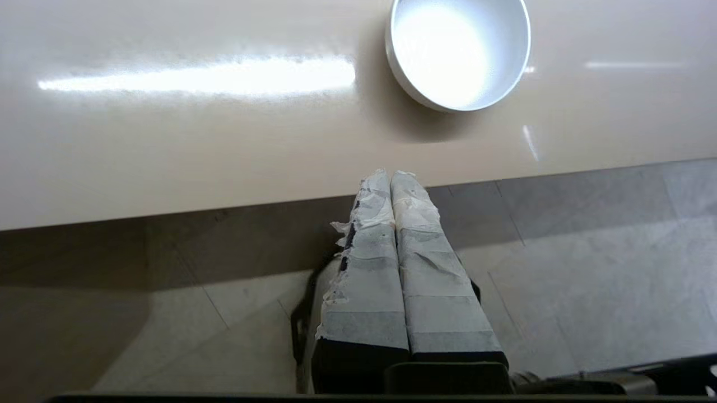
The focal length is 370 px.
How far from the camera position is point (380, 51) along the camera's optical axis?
0.320 metres

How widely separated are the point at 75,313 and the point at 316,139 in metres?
0.698

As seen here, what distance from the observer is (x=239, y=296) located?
1.198 meters

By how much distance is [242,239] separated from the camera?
1188 millimetres

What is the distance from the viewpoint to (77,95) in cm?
26.9

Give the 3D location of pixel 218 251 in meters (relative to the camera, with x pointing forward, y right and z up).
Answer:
(1.174, -0.449, -0.146)

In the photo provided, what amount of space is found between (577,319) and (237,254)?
133.4 centimetres

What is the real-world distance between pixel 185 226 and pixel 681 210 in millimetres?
1980

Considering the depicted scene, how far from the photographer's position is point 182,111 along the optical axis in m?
0.286

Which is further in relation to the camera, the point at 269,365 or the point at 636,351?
the point at 636,351

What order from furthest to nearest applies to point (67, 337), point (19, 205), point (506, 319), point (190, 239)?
point (506, 319), point (190, 239), point (67, 337), point (19, 205)

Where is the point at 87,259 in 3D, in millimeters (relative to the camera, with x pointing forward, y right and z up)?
(755, -562, -112)

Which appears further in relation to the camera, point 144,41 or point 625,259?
point 625,259

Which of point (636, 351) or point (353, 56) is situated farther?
point (636, 351)

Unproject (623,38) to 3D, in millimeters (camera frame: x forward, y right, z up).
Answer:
(381, 280, 177)

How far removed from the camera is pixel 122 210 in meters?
0.283

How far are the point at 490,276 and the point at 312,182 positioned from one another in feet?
4.001

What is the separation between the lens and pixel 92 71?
0.270 m

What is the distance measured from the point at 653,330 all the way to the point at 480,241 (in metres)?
0.916

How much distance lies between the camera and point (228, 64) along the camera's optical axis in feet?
0.956

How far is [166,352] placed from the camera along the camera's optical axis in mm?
1161

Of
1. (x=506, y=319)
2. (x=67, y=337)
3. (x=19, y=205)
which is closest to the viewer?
(x=19, y=205)

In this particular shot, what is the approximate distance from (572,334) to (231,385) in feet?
4.282
